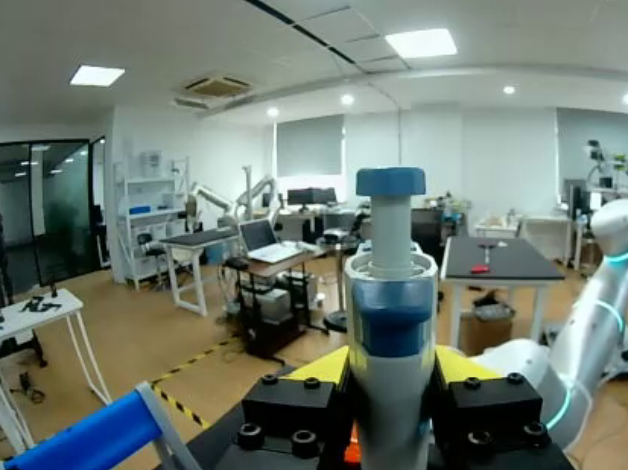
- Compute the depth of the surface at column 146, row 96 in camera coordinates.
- Its depth is about 384.5 cm.
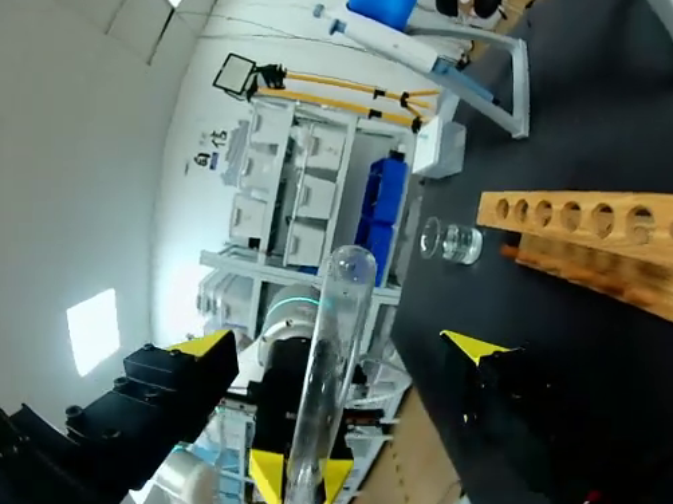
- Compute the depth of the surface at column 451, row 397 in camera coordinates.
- Its depth is about 38.0 cm.
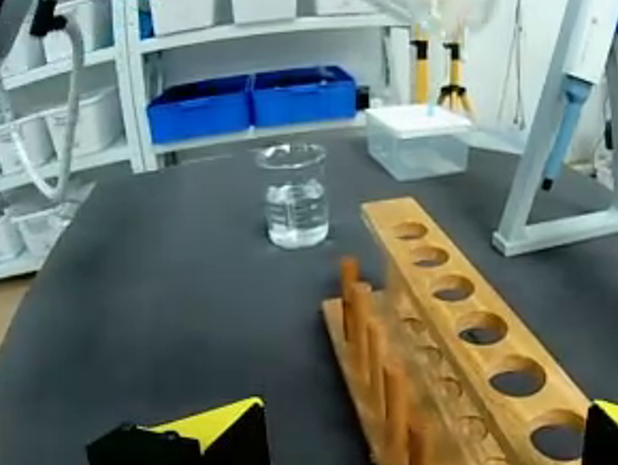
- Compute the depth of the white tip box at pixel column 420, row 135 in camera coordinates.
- Its depth is about 51.9 cm.
